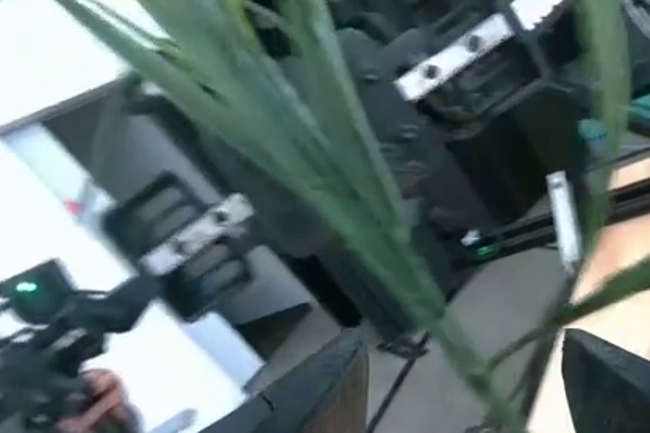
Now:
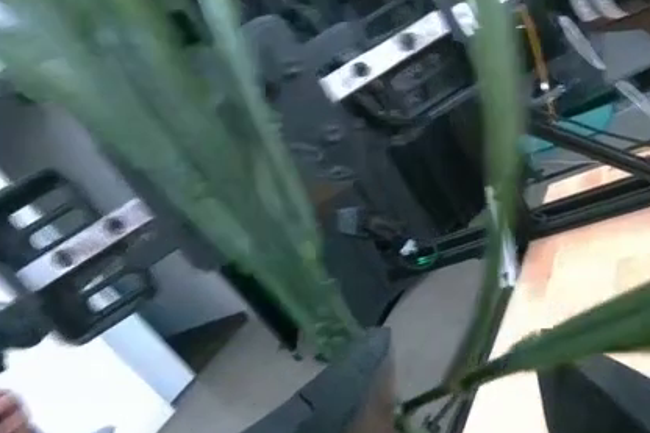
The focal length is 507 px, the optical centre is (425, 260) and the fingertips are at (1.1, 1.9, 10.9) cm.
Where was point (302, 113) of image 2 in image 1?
[379, 113]
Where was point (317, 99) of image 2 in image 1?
[394, 100]
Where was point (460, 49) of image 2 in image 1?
[522, 48]
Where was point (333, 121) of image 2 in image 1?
[407, 119]
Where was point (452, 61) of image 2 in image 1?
[515, 60]
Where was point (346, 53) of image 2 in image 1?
[415, 57]
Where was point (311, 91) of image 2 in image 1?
[388, 93]
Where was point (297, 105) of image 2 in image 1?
[376, 106]
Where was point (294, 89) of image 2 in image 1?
[373, 92]
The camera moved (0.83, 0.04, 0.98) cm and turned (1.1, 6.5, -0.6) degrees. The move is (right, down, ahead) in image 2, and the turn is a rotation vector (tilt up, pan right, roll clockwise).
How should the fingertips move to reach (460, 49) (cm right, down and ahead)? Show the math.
Same point in image 1: (522, 48)
Lens distortion: too large to triangulate
Estimated depth ≈ 18.8 cm
Right of the camera = (x - centre x) · depth / focal length = (460 - 425) · 18.8 / 507 = 1.3 cm
Down from the camera = (y - centre y) · depth / focal length = (49 - 260) · 18.8 / 507 = -7.8 cm
From the fingertips = (right, down, depth) - fingertips = (1.3, -7.8, 18.8) - (1.1, 1.9, 10.9) = (0.2, -9.7, 7.9) cm
Between the fingers? no
